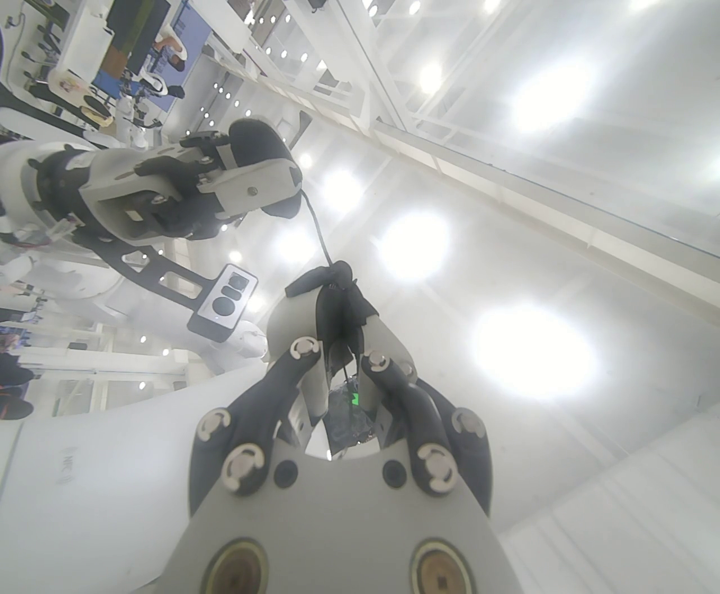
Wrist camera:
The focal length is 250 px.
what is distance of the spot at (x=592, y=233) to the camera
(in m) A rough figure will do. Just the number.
2.9
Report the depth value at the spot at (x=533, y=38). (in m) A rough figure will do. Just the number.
3.4
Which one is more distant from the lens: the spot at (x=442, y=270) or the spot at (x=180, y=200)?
spot at (x=442, y=270)
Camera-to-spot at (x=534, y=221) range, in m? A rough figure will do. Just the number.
3.5
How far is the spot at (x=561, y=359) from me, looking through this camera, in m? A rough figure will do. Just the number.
3.5
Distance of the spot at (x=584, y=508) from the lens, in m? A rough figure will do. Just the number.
3.2
